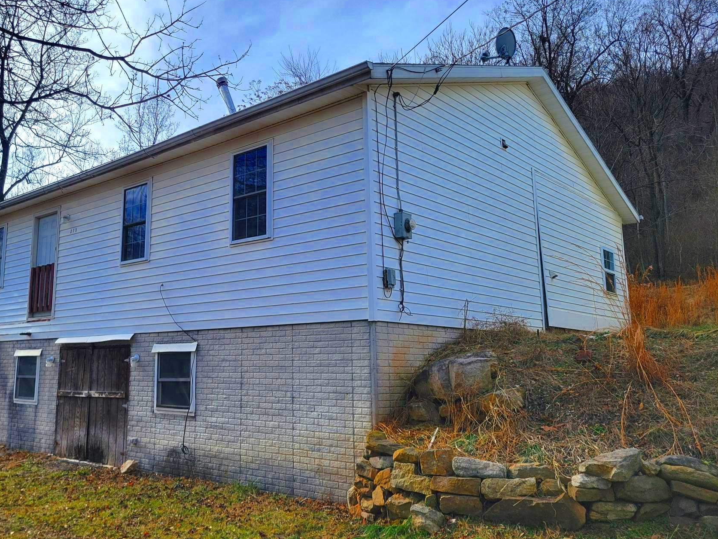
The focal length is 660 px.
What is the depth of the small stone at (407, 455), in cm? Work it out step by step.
Opposite edges: (392, 456), (419, 456)
Physical span ≈ 26.9 cm
Span in pixels = 419 - 392 = 27 px
Depth = focal length · physical span / span in pixels = 660 · 26.9 / 27 = 657.6 cm
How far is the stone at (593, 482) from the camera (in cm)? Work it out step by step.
Opposite edges: (570, 479), (611, 484)
Physical span ≈ 40.5 cm
Span in pixels = √((611 - 570)² + (484 - 479)²) = 41 px
Depth = focal length · physical span / span in pixels = 660 · 40.5 / 41 = 652.0 cm
